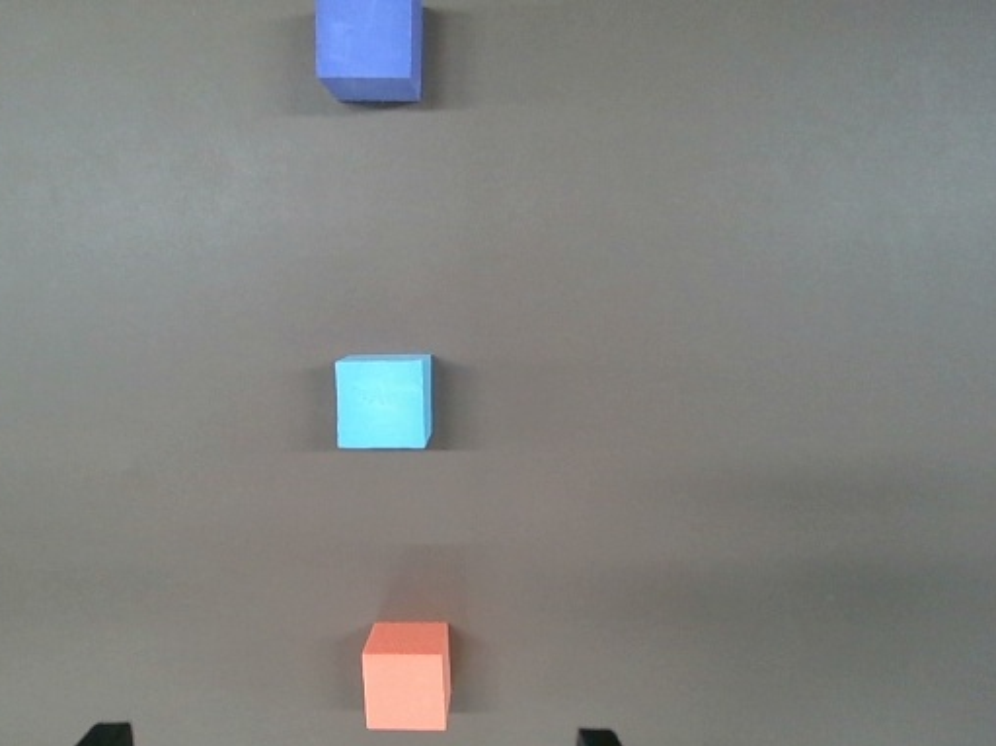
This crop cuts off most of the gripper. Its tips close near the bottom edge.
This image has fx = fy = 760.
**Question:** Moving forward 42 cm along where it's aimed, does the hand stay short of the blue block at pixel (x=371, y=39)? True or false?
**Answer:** false

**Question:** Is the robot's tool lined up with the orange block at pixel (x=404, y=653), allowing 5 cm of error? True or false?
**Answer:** false

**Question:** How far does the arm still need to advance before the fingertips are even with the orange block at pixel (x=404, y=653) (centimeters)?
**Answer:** 38.7 cm

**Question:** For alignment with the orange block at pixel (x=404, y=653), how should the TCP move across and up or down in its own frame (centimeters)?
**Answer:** right by 0.9 cm, down by 12.2 cm

